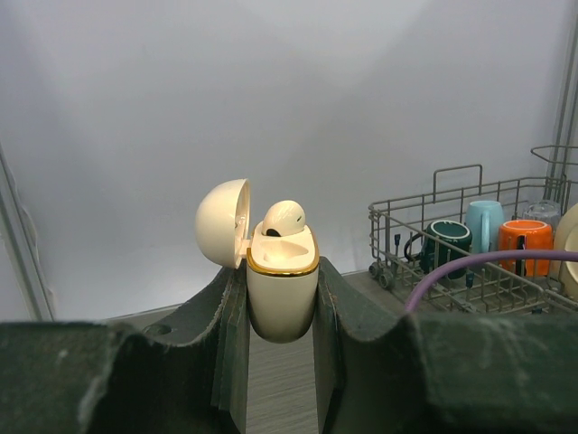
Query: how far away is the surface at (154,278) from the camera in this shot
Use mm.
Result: 727
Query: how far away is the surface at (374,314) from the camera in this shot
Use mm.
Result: 84
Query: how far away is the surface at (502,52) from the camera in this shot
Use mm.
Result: 763
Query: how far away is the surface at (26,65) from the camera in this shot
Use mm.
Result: 571
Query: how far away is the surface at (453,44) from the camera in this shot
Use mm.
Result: 732
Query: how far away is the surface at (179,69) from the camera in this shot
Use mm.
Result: 625
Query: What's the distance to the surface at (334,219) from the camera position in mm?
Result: 780
